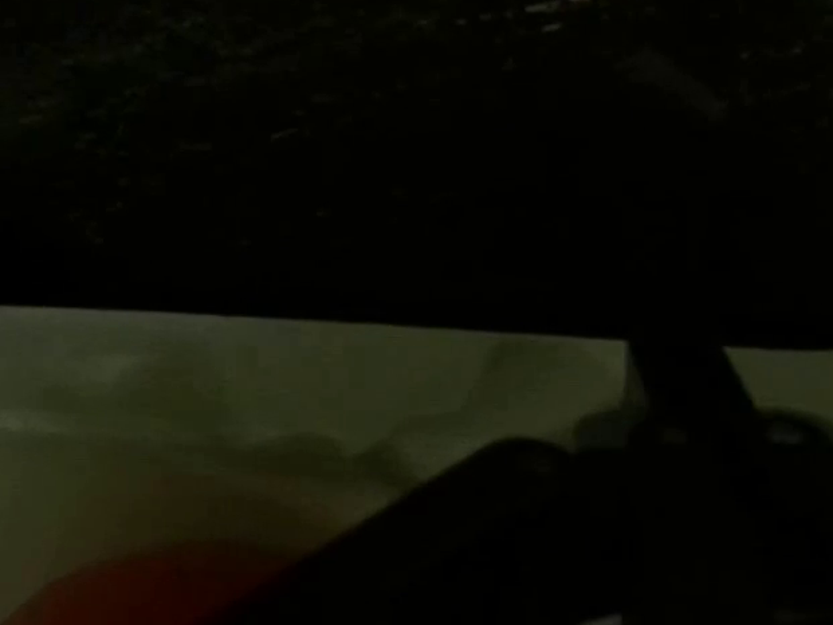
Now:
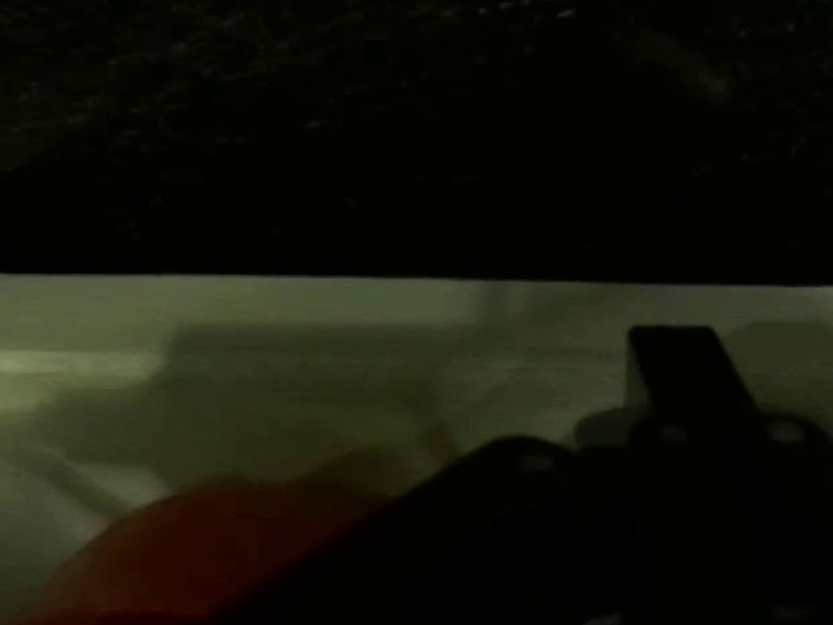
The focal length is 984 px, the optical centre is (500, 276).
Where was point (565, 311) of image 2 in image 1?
[533, 373]
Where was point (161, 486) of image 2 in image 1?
[104, 541]
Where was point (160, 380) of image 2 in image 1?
[97, 442]
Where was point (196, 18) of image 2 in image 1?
[152, 19]
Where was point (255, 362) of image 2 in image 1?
[197, 427]
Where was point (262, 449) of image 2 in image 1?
[207, 513]
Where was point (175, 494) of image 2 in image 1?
[119, 549]
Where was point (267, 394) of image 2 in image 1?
[210, 461]
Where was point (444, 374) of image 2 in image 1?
[398, 449]
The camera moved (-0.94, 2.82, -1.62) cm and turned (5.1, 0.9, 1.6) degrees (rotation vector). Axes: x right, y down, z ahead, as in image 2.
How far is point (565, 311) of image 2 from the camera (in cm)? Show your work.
Match in image 1: (533, 373)
Lens distortion: small
Corrected for the turn = (533, 373) rotated by (-5.1, -0.9, -1.6) degrees = (522, 462)
Disparity in y = 462 - 311 = 151 px
Pixels from centre = 462 - 276 = 186 px
Depth = (focal length * move down - pixels from centre * move ahead) / disparity = (984 * 2.82 - 186 * (-1.62)) / 151 = (2774.88 - (-301.32)) / 151 = 3076.2 / 151 = 20.4 cm
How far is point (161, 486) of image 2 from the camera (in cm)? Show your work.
Match in image 1: (104, 541)
Lens distortion: small
Corrected for the turn = (104, 541) rotated by (-5.1, -0.9, -1.6) degrees = (83, 651)
Disparity in y = 651 - 486 = 165 px
Pixels from centre = 651 - 276 = 375 px
Depth = (focal length * move down - pixels from centre * move ahead) / disparity = (984 * 2.82 - 375 * (-1.62)) / 165 = (2774.88 - (-607.5)) / 165 = 3382.38 / 165 = 20.5 cm
